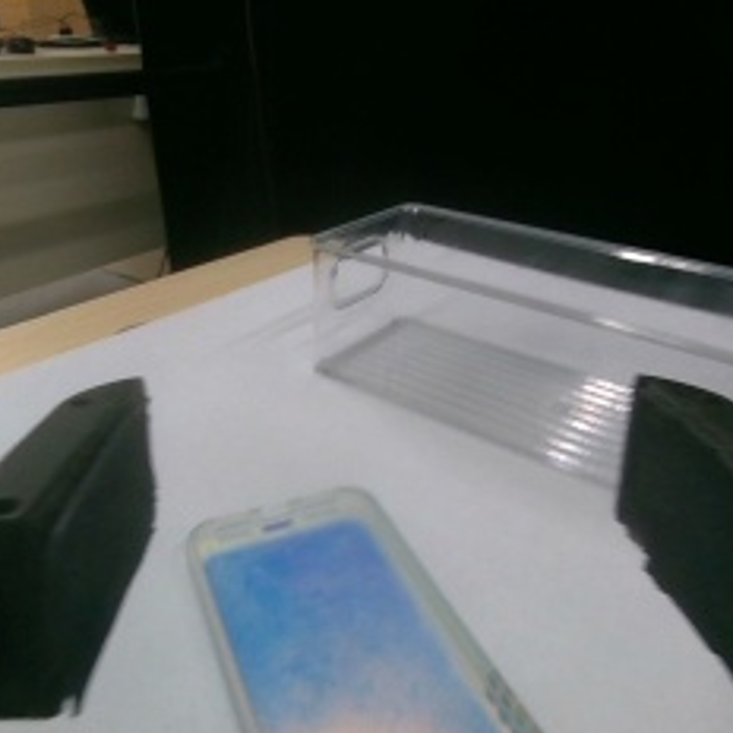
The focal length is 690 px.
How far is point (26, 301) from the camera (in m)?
1.589
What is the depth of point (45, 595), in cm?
6.8
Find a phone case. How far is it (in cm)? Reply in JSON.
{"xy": [270, 526], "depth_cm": 26.2}
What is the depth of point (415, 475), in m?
0.294
